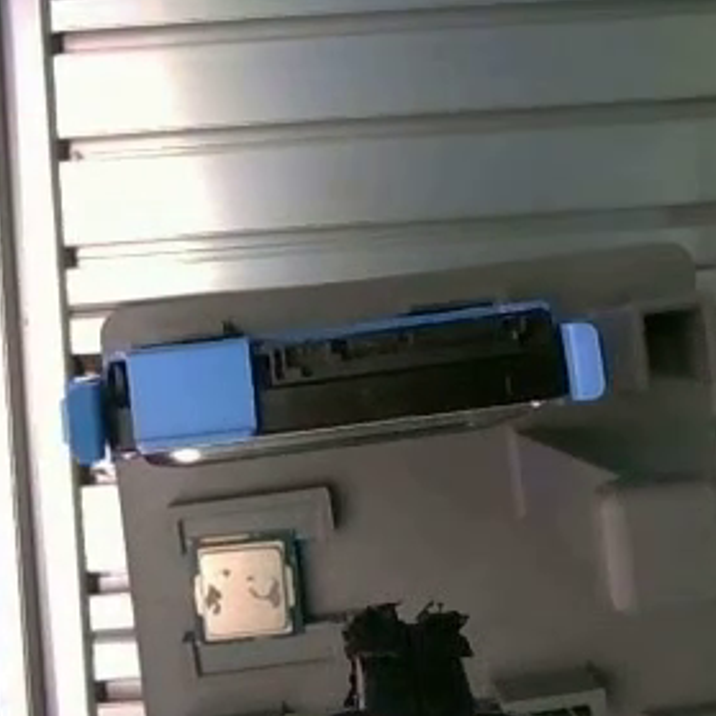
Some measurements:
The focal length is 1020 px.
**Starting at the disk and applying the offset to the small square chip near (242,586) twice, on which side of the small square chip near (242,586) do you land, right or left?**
left

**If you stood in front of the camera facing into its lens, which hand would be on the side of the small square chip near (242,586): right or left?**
right

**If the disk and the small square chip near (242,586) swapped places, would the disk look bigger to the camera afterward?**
no

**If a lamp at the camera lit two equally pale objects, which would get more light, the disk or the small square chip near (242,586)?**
the disk

